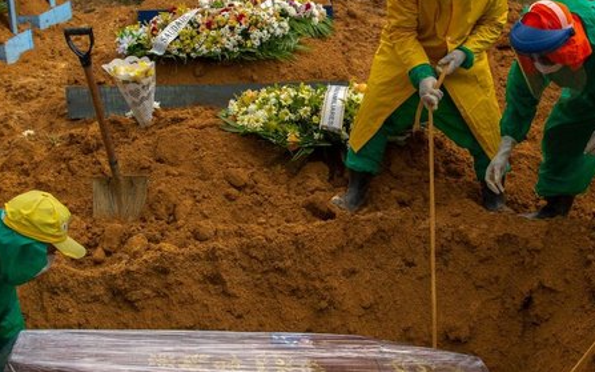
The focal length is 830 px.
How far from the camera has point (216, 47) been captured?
6.10 meters

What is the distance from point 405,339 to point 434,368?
724 mm

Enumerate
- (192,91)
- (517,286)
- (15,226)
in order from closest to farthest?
(15,226), (517,286), (192,91)

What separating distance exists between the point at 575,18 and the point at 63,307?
2660 millimetres

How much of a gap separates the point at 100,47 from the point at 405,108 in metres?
3.77

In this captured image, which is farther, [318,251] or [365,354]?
[318,251]

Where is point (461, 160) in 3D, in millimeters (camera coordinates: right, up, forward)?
(997, 154, 4985)

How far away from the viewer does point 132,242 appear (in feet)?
14.3

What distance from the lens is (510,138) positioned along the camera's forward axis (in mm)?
4140

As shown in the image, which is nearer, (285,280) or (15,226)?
(15,226)

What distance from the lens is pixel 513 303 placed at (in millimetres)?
3976

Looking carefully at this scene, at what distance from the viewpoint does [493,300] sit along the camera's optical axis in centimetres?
401

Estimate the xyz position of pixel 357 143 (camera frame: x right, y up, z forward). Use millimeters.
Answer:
(329, 233, 4502)

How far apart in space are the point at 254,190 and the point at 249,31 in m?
1.75

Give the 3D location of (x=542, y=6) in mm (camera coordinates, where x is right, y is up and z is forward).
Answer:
(1004, 736, 3296)

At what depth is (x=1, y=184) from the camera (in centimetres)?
506

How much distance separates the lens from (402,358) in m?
3.29

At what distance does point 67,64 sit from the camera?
24.3 ft

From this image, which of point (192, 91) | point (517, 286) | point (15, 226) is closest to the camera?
point (15, 226)

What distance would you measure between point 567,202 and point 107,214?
2510mm

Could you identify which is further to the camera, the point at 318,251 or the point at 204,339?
the point at 318,251

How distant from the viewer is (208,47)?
6105mm

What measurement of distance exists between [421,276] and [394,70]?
3.51 feet
